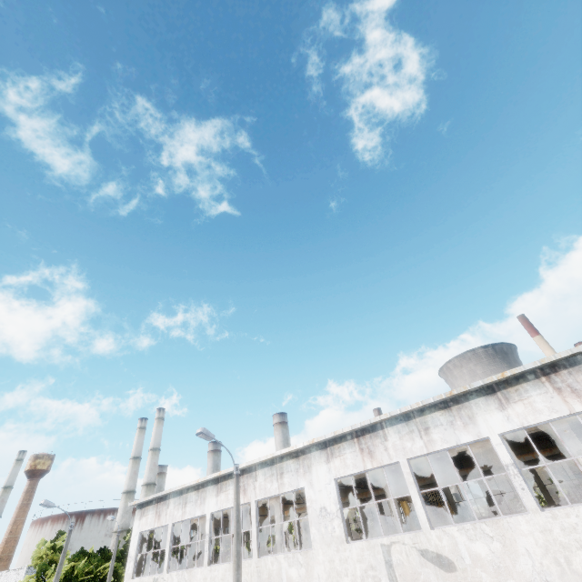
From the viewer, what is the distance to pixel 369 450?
15.0 m

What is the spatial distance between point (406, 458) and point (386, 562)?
164 inches

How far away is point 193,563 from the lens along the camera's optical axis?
123 feet

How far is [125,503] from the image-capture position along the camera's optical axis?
190 ft

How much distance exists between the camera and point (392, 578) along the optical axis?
39.8ft

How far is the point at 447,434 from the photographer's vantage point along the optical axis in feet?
43.5

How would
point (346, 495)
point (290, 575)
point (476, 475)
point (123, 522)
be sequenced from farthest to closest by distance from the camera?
point (123, 522) → point (346, 495) → point (476, 475) → point (290, 575)

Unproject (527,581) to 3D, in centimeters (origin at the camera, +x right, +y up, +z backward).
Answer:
(809, -992, -994)

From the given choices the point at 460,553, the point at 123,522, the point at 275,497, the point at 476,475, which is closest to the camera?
the point at 460,553

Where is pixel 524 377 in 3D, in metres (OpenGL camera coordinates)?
(10.04, -3.74, -12.52)

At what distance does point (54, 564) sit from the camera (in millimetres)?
29141

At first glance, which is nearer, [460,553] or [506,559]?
[506,559]

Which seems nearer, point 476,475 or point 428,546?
point 428,546

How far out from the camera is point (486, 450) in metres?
26.2

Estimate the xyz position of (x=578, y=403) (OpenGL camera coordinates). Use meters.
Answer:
(11.03, -4.31, -11.16)

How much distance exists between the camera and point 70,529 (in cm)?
2070

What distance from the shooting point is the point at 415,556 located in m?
12.0

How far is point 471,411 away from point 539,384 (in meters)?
2.89

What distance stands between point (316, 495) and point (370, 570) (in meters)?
3.82

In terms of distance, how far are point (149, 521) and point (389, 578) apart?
19.0m

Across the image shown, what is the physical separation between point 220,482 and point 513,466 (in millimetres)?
17192

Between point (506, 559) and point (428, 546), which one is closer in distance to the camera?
point (506, 559)

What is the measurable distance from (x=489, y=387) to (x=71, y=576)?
43.9 meters
